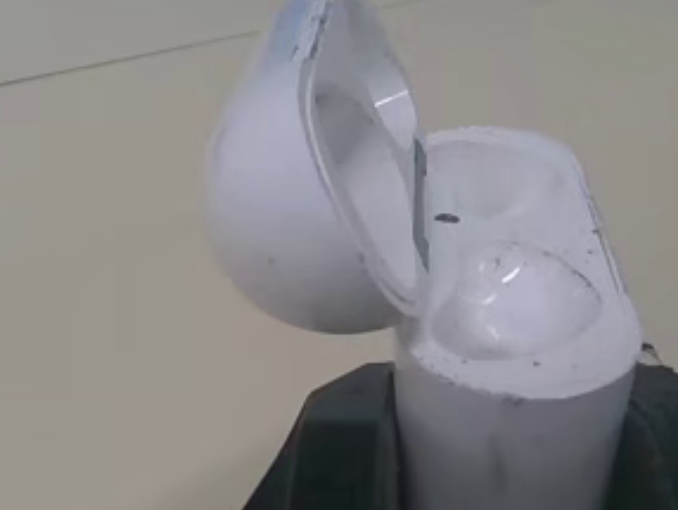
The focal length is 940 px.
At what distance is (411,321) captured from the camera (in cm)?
7.7

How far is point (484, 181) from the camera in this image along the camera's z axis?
0.304 feet

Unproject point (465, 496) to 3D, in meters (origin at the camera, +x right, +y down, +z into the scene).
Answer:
(0.011, 0.020, 0.077)

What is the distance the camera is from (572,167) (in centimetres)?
9.6

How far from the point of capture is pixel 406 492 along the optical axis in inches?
3.22

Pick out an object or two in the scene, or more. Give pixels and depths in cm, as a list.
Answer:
- lid (299, 162): 7.2 cm

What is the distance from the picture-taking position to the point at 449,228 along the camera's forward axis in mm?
84

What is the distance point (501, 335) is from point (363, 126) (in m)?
0.03

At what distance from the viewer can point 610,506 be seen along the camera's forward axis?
0.08 metres

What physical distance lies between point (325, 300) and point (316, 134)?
0.044 ft

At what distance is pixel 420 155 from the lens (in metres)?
0.09

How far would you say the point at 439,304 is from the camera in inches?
3.02

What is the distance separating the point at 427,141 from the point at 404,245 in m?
0.02

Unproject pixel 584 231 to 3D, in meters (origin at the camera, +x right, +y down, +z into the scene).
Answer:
(0.023, -0.002, 0.086)
